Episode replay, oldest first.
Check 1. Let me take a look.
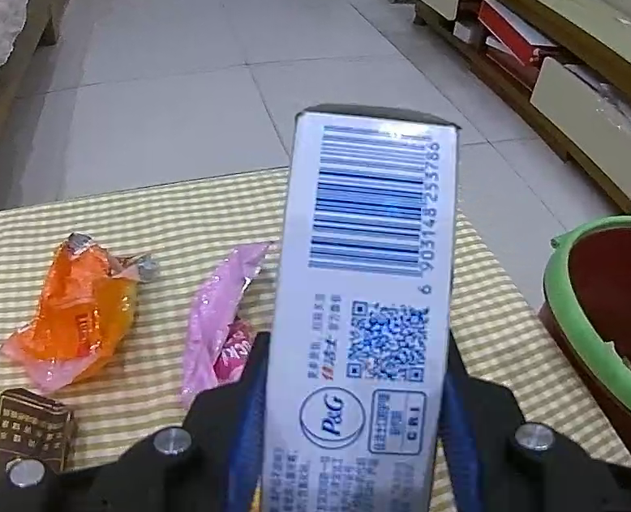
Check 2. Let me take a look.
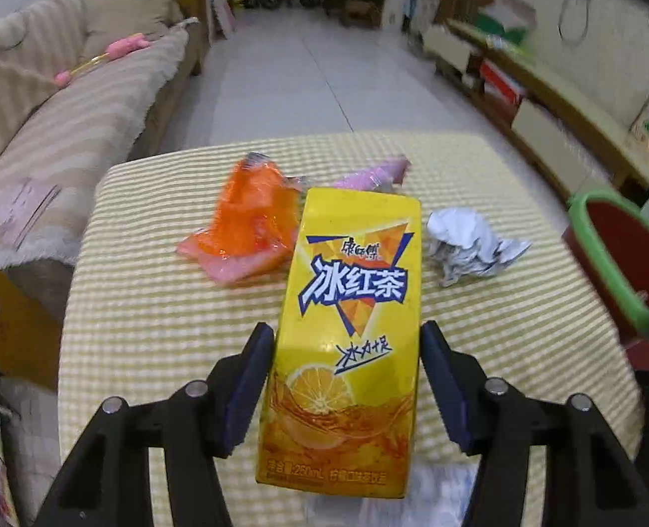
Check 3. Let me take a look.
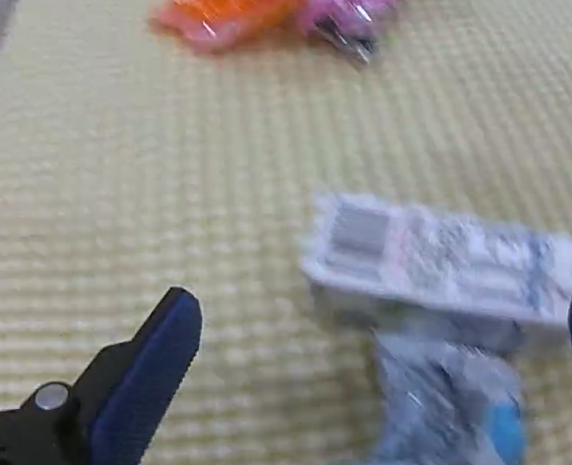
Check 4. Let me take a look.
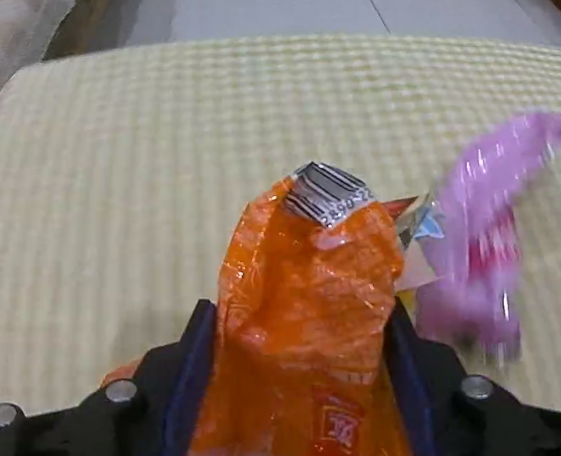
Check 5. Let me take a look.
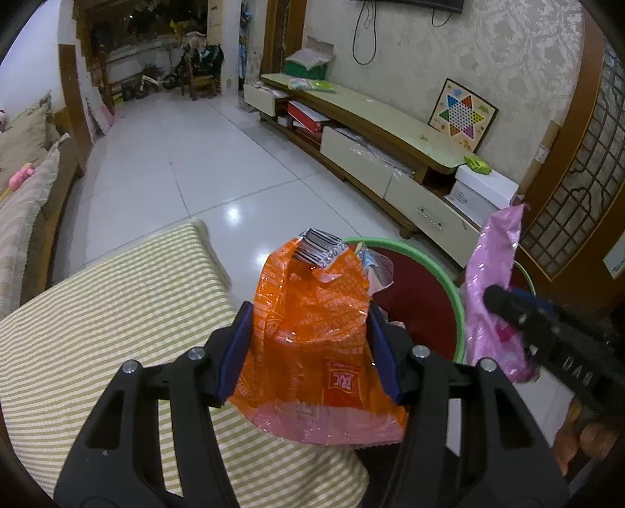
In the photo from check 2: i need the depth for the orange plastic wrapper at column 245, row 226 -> 226 mm
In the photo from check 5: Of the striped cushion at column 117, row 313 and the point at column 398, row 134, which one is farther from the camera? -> the point at column 398, row 134
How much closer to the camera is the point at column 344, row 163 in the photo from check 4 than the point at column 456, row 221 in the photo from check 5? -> 575 mm
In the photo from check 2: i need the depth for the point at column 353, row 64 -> 1635 mm
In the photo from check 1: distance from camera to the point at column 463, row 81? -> 1607 mm
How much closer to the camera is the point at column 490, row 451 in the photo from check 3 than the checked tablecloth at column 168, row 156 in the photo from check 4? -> 68 mm
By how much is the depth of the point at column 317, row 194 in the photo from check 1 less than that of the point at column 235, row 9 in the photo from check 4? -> 946 mm
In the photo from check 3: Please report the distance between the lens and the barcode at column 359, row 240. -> 169 mm
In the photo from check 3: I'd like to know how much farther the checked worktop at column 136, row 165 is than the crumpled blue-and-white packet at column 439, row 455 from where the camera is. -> 96 mm
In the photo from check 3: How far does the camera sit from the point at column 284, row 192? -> 238 mm
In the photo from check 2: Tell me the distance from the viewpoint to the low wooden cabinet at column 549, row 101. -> 876 mm
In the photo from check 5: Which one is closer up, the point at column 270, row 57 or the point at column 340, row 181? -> the point at column 340, row 181
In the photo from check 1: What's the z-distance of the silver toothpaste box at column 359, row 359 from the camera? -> 96 mm
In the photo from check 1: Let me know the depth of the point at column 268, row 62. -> 1596 mm
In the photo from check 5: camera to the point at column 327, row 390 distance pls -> 95 mm
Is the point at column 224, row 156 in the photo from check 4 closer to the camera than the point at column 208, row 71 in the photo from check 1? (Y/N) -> Y
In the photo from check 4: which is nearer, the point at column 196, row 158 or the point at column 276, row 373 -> the point at column 276, row 373
